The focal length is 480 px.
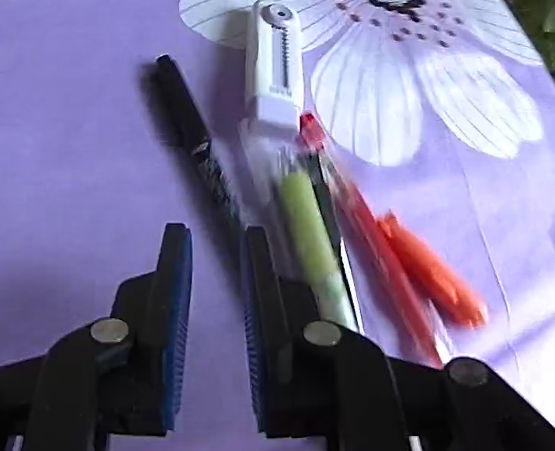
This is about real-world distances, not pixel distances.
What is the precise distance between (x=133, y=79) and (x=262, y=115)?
62 mm

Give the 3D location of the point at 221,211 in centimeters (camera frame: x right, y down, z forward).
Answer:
(-2.2, -0.5, 18.5)

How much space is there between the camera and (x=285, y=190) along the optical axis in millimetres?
186

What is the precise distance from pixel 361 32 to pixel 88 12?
0.479ft

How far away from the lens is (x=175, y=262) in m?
0.103

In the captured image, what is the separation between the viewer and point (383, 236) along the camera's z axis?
0.195 m

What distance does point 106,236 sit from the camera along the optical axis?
6.71 inches

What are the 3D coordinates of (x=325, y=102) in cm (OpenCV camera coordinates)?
(2.3, -5.8, 22.0)

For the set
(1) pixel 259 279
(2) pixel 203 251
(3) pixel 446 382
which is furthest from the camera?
(2) pixel 203 251

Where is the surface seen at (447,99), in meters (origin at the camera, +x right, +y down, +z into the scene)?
(0.095, -0.065, 0.245)

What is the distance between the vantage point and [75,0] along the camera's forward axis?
0.647 ft

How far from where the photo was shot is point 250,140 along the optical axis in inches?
7.83

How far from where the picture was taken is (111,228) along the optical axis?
172 millimetres

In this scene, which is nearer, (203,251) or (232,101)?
(203,251)

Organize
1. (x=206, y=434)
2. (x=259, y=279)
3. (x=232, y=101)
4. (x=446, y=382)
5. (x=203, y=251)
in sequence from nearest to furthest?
(x=446, y=382), (x=259, y=279), (x=206, y=434), (x=203, y=251), (x=232, y=101)

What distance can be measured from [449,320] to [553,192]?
0.371ft

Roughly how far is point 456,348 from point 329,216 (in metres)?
0.084

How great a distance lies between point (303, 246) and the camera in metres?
0.180

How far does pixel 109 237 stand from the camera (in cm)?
17.1

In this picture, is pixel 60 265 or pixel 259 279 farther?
pixel 60 265

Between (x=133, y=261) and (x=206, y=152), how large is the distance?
2.05 inches

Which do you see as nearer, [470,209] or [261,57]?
[261,57]
